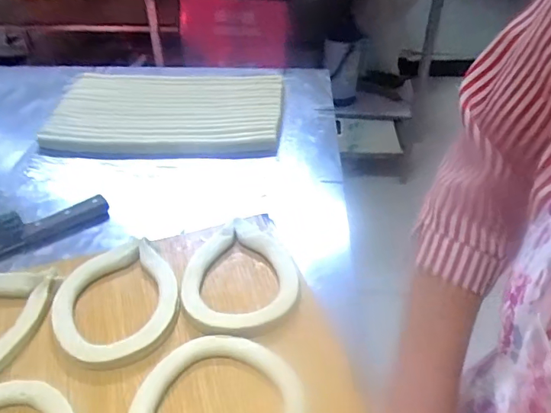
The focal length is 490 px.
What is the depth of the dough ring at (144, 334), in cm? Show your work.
Edge pixels: (116, 246), (116, 363)
Real size ≈ 13.5 cm
Apparent size = 363 - 246 = 117 px
Depth = focal length · real size / apparent size = 490 · 13.5 / 117 = 56.5 cm
